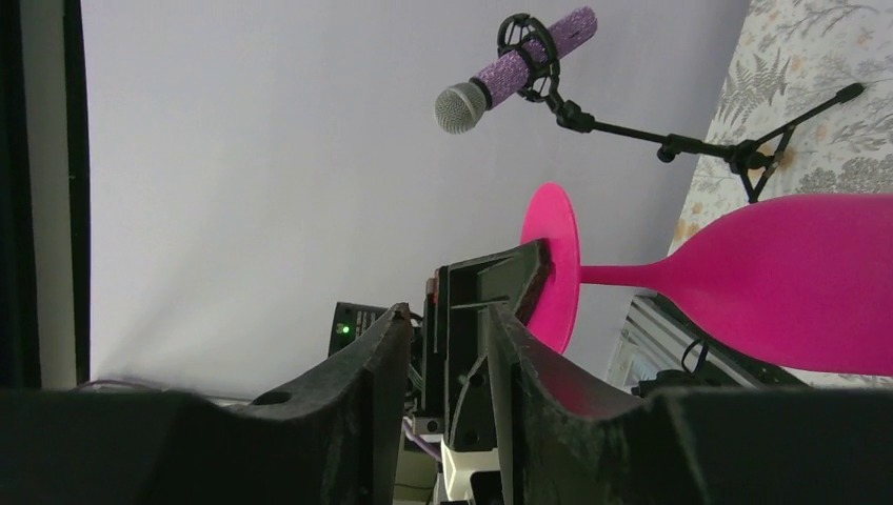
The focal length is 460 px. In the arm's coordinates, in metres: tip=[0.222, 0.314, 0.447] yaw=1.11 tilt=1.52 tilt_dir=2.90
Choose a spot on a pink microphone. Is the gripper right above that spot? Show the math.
Pink microphone: pixel (473, 97)
Spot straight below the gripper: (829, 338)
Offset right in the picture ≈ -0.195 m
Offset up in the picture ≈ 0.309 m
Picture right, in the arm's axes = (cos(yaw), sin(yaw)) = (cos(1.11), sin(1.11)) = (0.445, 0.896)
Picture up, in the arm's axes = (-sin(yaw), cos(yaw)) = (-0.896, 0.445)
Move = offset right · picture right + offset up · picture up = -0.195 · (0.445, 0.896) + 0.309 · (-0.896, 0.445) = (-0.364, -0.037) m
Goal = tip + move = (0.222, 0.314) + (-0.364, -0.037) = (-0.142, 0.277) m
Length of the move = √((-0.364)² + (-0.037)²) = 0.366 m
Lined up (within 0.02 m)? 0.366 ≥ 0.02, so no
